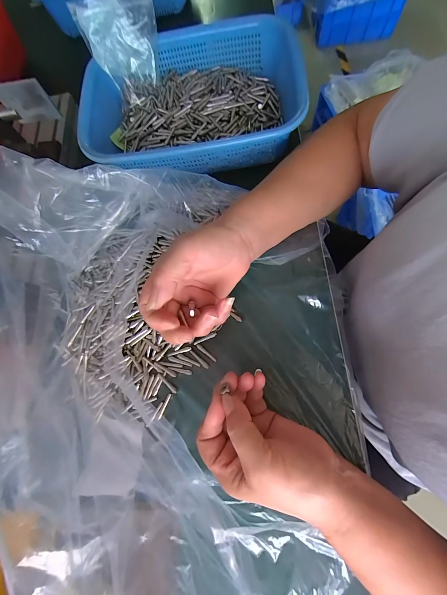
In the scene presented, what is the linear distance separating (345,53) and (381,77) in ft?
1.945

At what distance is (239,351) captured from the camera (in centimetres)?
30.9

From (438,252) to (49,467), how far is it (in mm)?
404

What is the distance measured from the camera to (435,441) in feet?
0.618

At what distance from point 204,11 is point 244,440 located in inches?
36.06

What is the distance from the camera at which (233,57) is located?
385 millimetres

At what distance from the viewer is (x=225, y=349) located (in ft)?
1.018

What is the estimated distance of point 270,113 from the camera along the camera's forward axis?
0.367m

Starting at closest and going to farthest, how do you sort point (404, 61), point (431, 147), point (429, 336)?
point (429, 336)
point (431, 147)
point (404, 61)

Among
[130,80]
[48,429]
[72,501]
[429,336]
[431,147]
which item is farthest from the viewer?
[130,80]

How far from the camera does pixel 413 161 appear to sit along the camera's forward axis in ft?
0.769

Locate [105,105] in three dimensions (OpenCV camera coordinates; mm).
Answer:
(-179, -294, 390)

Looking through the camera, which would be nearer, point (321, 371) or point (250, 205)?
point (250, 205)

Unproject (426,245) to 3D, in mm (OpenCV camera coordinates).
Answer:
(154, -40, 197)

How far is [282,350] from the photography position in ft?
0.982

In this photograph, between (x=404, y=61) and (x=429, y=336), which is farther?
(x=404, y=61)

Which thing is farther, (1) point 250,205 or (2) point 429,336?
(1) point 250,205

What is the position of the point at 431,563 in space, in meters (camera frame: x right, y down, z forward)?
(0.158, 0.202, 0.208)

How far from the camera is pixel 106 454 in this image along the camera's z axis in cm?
29.0

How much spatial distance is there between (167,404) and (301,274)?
0.217m

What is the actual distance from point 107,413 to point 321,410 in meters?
0.233

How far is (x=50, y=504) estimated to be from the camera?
26.0 cm

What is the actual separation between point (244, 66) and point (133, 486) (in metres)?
0.576
